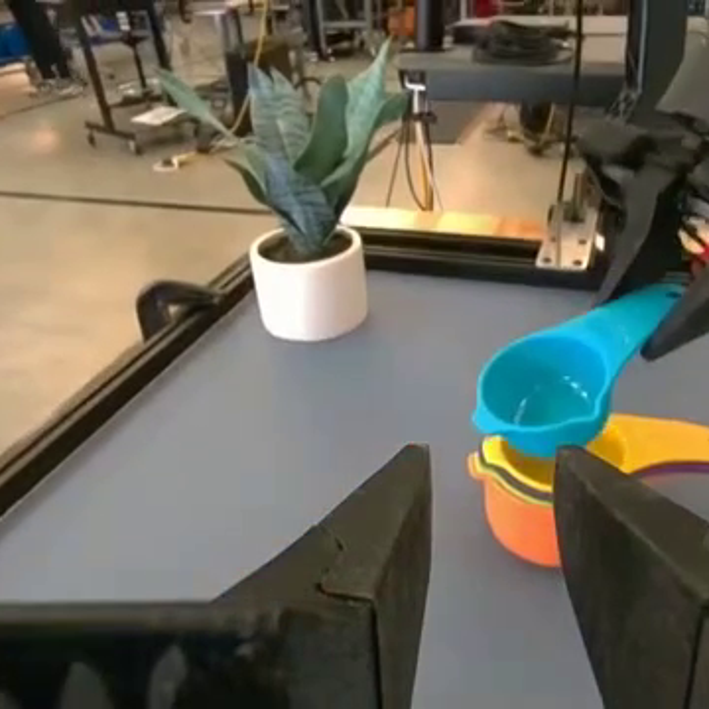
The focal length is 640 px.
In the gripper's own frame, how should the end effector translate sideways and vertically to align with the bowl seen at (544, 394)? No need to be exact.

right 5 centimeters; down 7 centimeters

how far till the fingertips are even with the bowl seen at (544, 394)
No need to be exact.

20 centimeters

